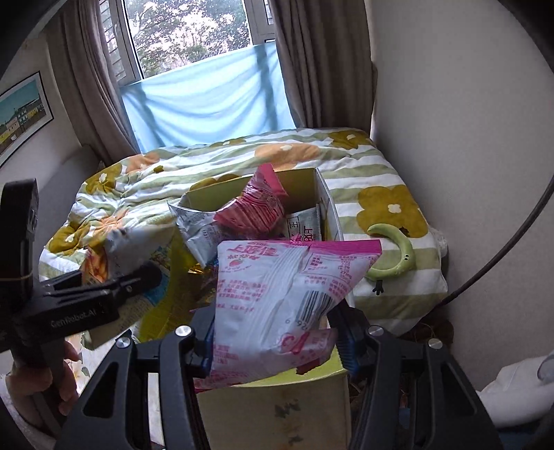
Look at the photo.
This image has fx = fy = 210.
- In this picture, how far from the camera is pixel (x=244, y=224)? No need to be exact. Tell me briefly.
- I'd say 30 cm.
- In this picture, how far from the camera is pixel (x=313, y=153)? No need to be exact. Tell me briefly.
- I'd say 92 cm.
- In this picture, how far from the camera is pixel (x=430, y=211)? No need to be exact. Tell me briefly.
- I'd say 74 cm.
- In this picture, how far from the camera is pixel (x=124, y=205)? No need to be exact. Tell me briefly.
- I'd say 99 cm.
- In this picture, how far from the camera is pixel (x=139, y=253)? No need to be exact. Tell me briefly.
- I'd say 14 cm.
- In this picture, how far from the camera is pixel (x=301, y=179)? No need to be exact. Tell me briefly.
- I'd say 36 cm.
